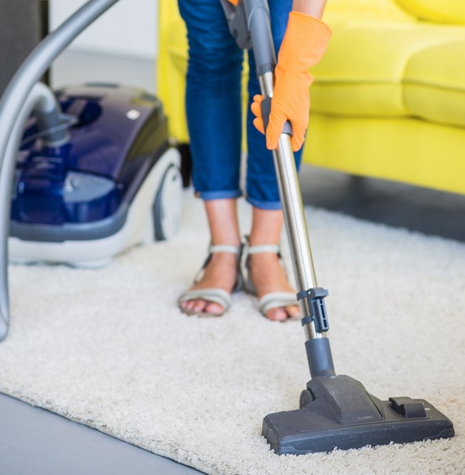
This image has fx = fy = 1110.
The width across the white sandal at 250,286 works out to nine centimetres.
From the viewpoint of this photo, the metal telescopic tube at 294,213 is one hundred eighty-two centimetres away.
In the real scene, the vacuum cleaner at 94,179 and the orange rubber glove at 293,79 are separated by seventy-five centimetres, point to point.
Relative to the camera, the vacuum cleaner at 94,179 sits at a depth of two hundred forty-six centimetres.
